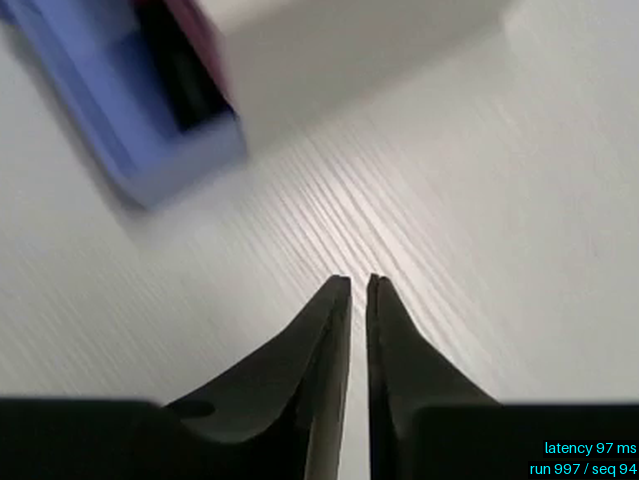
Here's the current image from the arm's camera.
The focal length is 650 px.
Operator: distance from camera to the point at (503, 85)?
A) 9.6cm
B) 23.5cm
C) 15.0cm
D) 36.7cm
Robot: D)
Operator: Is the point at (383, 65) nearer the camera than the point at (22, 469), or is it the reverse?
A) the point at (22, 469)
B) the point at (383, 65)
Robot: A)
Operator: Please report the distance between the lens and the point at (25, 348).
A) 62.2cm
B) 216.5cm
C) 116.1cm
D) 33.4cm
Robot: D)
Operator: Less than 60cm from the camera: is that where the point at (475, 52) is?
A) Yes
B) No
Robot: A)
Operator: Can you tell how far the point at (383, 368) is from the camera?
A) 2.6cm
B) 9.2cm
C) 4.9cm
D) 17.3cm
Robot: B)
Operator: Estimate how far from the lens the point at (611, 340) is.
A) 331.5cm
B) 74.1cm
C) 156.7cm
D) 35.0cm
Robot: D)
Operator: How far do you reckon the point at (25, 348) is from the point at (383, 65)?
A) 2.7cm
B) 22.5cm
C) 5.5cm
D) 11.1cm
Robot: B)
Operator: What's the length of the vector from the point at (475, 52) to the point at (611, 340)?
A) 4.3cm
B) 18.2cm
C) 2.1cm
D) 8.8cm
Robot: B)
